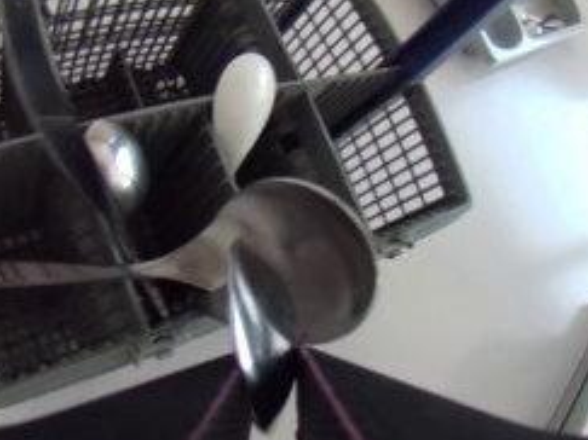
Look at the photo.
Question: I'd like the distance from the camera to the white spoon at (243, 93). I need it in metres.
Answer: 0.192 metres

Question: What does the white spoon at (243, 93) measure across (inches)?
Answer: 0.8 inches

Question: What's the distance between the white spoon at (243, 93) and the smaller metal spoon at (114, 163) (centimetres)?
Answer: 5.2 centimetres

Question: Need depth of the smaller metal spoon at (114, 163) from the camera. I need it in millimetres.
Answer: 178 millimetres

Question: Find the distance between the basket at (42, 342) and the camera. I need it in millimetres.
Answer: 241 millimetres

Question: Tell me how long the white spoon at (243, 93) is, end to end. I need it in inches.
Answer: 1.5 inches

